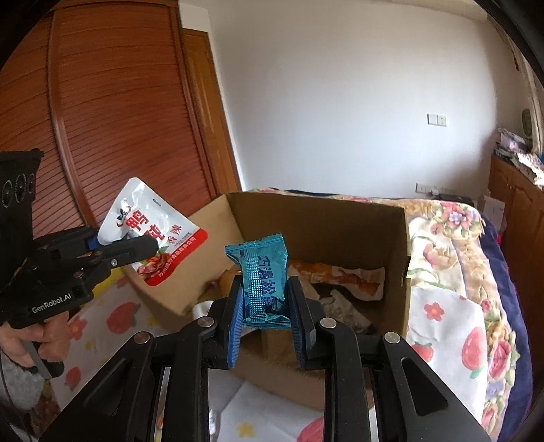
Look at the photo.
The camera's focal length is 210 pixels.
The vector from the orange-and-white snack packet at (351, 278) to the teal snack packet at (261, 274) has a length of twenty-three centimetres.
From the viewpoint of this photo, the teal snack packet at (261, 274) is eleven centimetres away.
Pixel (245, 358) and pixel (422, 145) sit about one hundred eighty-eight centimetres from each other.
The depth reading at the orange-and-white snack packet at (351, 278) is thirty centimetres.
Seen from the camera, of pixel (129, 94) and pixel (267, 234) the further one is pixel (129, 94).
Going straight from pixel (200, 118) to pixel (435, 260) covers one hundred twenty-nine centimetres.
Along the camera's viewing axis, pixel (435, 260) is sixty-one centimetres out.
